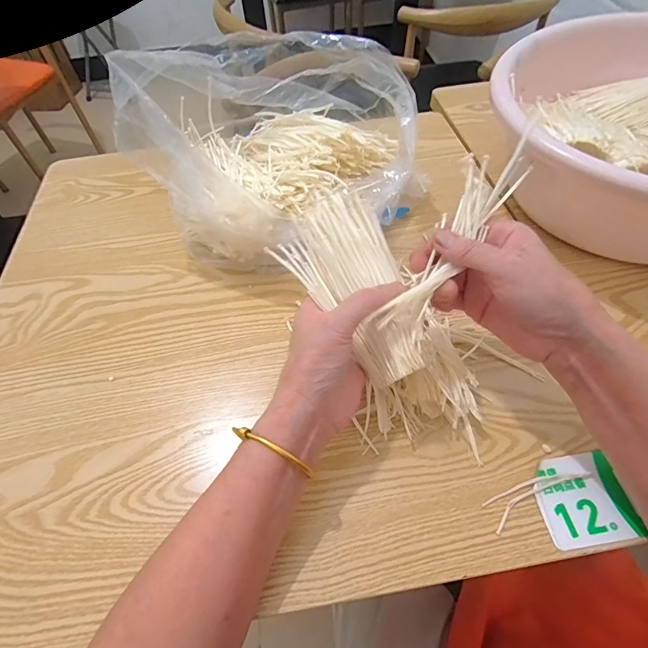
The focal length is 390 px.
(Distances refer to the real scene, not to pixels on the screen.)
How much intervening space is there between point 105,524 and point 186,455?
0.232 ft

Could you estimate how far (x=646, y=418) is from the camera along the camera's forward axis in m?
0.24

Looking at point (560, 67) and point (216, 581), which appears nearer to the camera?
point (216, 581)

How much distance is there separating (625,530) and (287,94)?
19.90 inches

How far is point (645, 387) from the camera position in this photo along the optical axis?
0.23 metres

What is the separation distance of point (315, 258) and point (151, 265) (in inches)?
9.05

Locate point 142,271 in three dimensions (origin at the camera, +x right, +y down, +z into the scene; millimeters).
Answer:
(-204, -59, 443)

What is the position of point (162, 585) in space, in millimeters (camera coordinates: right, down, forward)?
(-87, 142, 214)

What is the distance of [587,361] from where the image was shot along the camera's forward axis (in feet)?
0.80

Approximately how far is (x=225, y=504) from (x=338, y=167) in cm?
34.6

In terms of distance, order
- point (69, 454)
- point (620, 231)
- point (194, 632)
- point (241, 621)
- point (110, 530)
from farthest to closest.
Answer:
point (620, 231) → point (69, 454) → point (110, 530) → point (241, 621) → point (194, 632)

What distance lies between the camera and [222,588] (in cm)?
21.6

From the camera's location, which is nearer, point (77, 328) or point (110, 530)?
point (110, 530)

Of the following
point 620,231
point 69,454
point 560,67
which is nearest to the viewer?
point 69,454

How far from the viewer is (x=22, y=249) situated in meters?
0.47

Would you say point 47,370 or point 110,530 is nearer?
point 110,530

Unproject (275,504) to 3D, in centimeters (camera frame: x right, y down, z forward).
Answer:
(-3.0, 11.1, 24.2)

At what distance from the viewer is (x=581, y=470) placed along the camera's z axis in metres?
0.30

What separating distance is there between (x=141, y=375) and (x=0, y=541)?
151 millimetres

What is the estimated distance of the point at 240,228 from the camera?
382 millimetres

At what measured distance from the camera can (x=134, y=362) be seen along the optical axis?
37.4 centimetres

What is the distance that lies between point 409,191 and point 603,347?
299 millimetres

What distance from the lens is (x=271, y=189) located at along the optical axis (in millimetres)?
413
